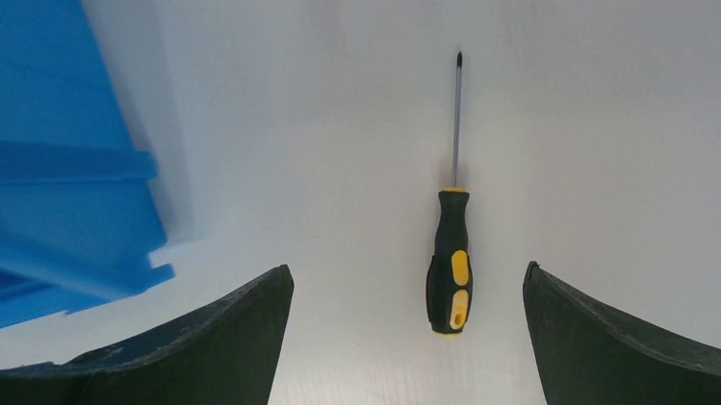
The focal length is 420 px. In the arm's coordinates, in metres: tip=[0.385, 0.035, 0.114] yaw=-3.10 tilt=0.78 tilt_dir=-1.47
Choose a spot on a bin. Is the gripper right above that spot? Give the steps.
Bin: at (66, 192)
Spot straight below the gripper: (415, 240)
Gap right in the picture ≈ -0.153 m
Gap up in the picture ≈ 0.028 m
Picture right, in the arm's axes = (cos(yaw), sin(yaw)) = (cos(-3.10), sin(-3.10)) = (-0.999, -0.042)
Picture up, in the arm's axes = (-sin(yaw), cos(yaw)) = (0.042, -0.999)
Move = gap right × picture right + gap up × picture up = -0.153 × (-0.999, -0.042) + 0.028 × (0.042, -0.999) = (0.154, -0.022) m
Goal = tip + move = (0.385, 0.035) + (0.154, -0.022) = (0.539, 0.013) m
Distance to move = √(0.154² + (-0.022)²) = 0.156 m
Lined up (within 0.02 m)? 0.156 ≥ 0.02, so no
